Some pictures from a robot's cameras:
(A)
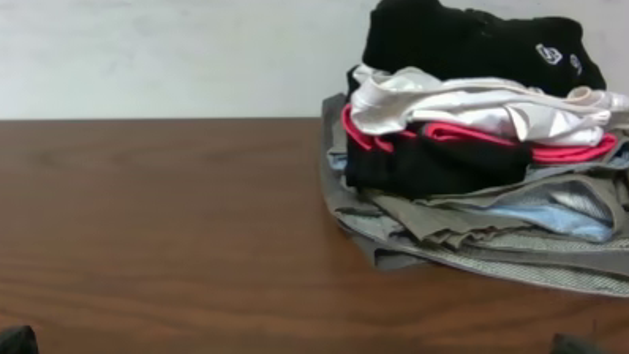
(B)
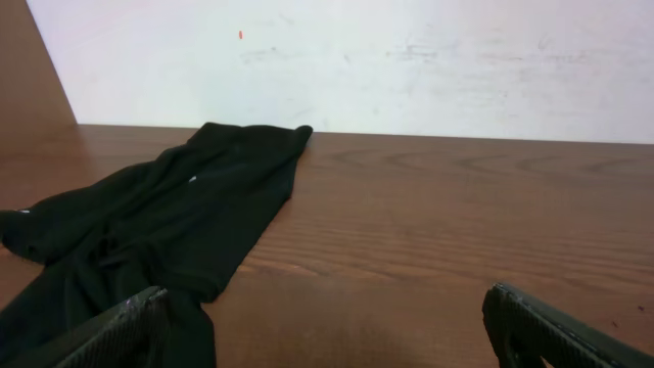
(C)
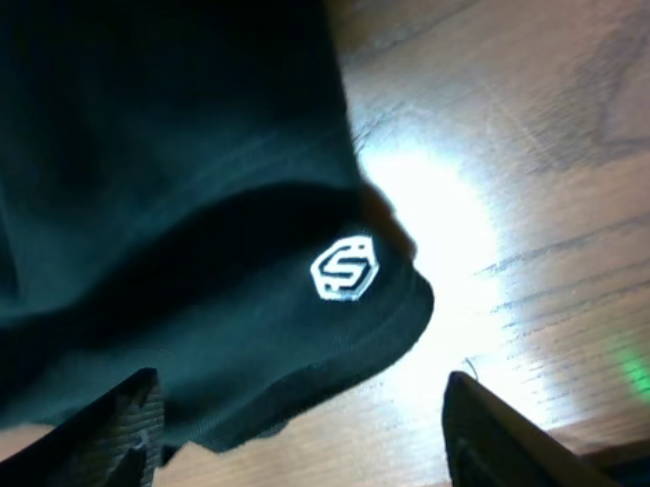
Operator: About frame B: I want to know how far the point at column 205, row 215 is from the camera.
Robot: ~38.3 cm.
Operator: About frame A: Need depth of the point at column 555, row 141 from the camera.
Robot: ~37.3 cm.
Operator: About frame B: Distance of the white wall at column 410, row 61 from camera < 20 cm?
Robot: No.
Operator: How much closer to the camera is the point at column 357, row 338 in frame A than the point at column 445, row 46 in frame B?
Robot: 20.6 cm.
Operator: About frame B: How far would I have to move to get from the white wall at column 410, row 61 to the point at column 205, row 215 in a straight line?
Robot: ~39.7 cm.
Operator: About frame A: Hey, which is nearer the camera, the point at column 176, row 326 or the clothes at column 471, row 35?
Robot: The point at column 176, row 326.
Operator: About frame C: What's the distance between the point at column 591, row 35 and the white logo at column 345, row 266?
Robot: ~8.4 cm.
